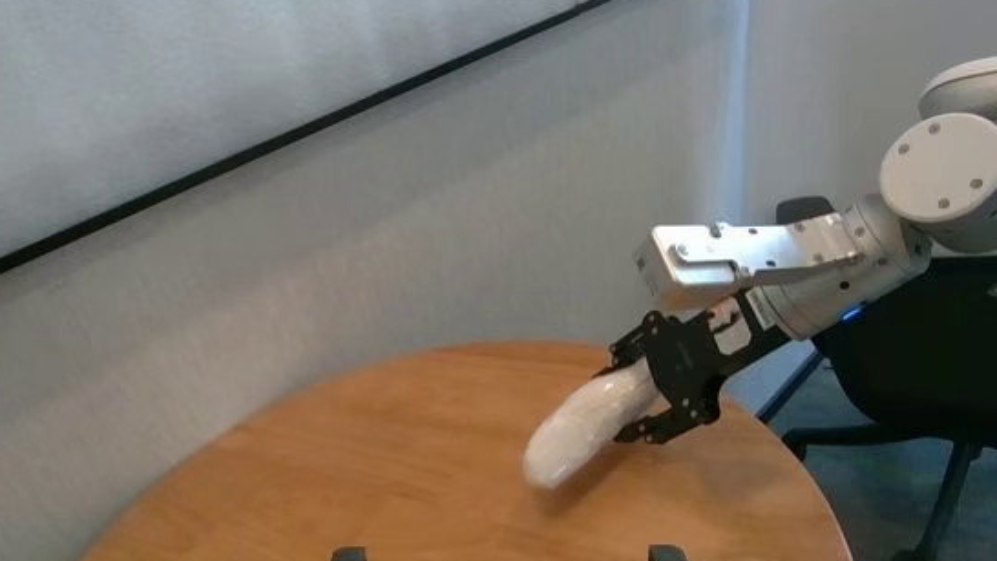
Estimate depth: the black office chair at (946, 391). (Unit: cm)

The depth is 98.5cm.

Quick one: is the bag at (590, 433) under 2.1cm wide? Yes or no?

No.

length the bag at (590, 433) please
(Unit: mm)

My estimate is 116mm.

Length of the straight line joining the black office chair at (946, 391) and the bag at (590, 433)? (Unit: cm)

approx 74.9cm

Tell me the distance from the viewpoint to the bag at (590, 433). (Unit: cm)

That's 51.2cm.

